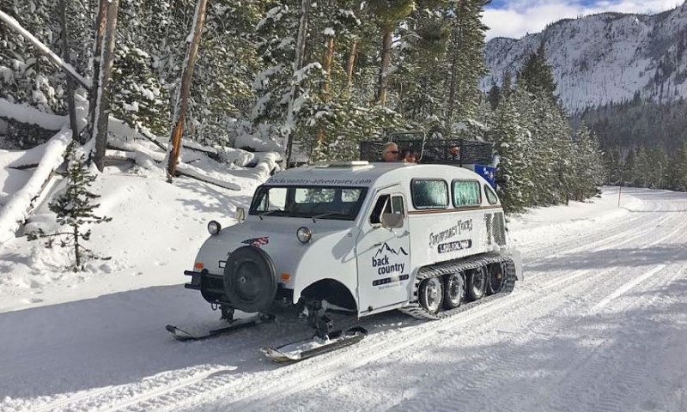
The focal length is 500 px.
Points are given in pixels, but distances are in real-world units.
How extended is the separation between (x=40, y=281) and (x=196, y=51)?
366 inches

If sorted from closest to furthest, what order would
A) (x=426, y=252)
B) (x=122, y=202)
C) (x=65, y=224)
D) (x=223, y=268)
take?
(x=223, y=268)
(x=426, y=252)
(x=65, y=224)
(x=122, y=202)

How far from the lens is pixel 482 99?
55.2 metres

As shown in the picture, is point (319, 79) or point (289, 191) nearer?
point (289, 191)

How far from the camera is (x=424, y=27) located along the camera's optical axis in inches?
832

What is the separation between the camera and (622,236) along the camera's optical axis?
67.1 feet

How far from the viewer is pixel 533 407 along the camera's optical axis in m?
4.80

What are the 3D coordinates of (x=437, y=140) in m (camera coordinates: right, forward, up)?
(2.13, 11.26, 1.49)

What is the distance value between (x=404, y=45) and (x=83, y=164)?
13464 mm

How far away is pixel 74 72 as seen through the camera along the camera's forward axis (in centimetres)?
1441

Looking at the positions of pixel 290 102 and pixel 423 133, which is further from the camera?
pixel 290 102

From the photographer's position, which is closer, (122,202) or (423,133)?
(423,133)

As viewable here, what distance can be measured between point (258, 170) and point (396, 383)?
16.0 meters

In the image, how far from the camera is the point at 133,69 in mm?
15742

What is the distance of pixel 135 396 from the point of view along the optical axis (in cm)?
504

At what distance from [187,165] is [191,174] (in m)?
0.91

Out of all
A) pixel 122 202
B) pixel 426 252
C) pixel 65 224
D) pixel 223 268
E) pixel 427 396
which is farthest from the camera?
pixel 122 202

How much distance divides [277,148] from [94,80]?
32.2ft

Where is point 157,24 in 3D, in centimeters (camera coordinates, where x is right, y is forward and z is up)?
(-803, 2142, 785)

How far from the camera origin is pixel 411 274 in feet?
25.1

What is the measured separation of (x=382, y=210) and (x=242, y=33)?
16624mm

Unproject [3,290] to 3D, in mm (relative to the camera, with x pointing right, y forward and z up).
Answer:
(-6249, 9102, -1552)

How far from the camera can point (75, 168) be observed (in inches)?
392
